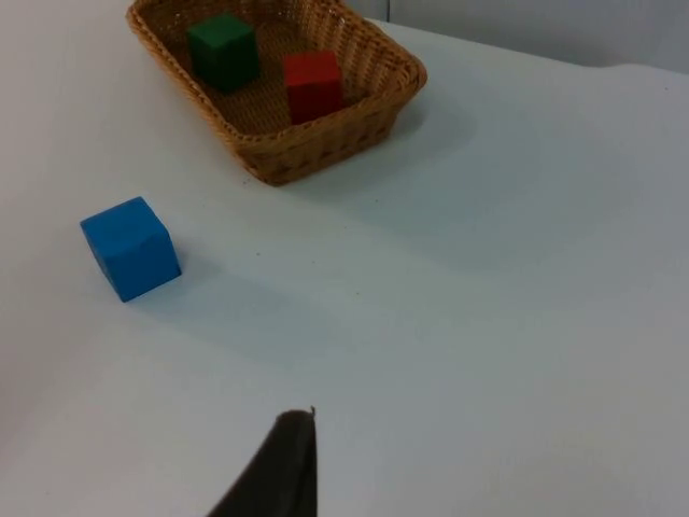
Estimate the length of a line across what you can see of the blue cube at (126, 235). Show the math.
Actual span ≈ 6.9 cm
Endpoints: (112, 206), (153, 288)
Span in the image = √((153 − 112)² + (288 − 206)²) = 92 px
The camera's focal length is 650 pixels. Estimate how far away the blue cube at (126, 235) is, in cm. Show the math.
Depth = focal length × actual span / span in the image = 650 × 6.9 / 92 = 48.8 cm
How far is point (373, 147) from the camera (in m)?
0.618
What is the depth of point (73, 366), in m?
0.464
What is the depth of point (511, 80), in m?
0.684
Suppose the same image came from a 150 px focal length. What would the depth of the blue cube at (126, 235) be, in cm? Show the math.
Depth = focal length × actual span / span in the image = 150 × 6.9 / 92 = 11.2 cm
